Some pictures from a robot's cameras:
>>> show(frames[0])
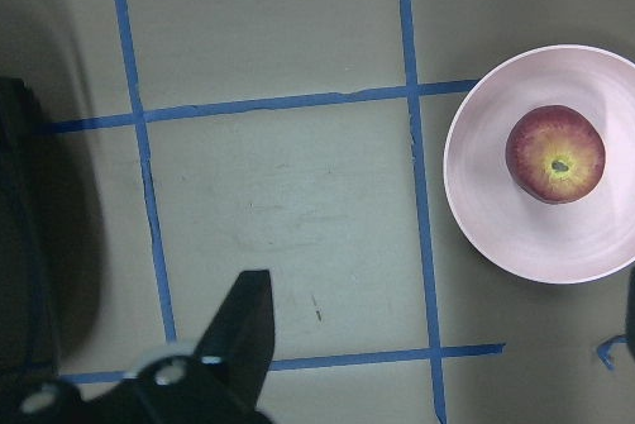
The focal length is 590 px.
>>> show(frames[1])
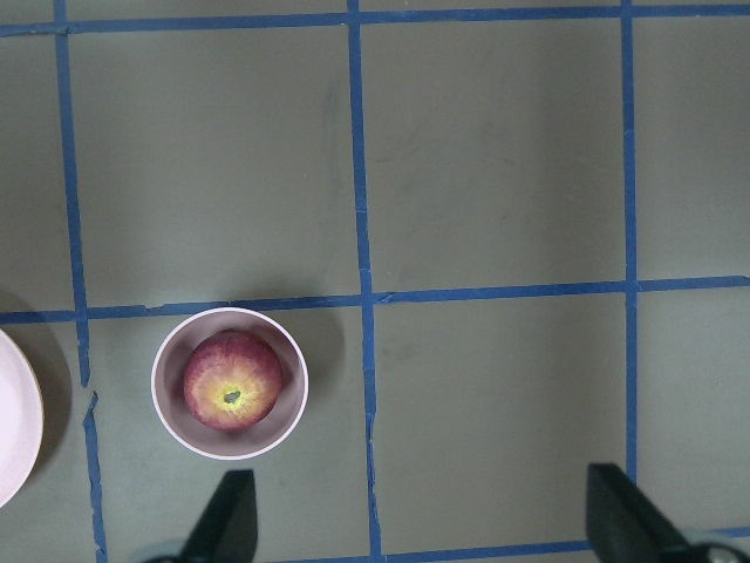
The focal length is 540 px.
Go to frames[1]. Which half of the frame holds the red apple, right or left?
Left.
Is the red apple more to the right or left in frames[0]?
Right.
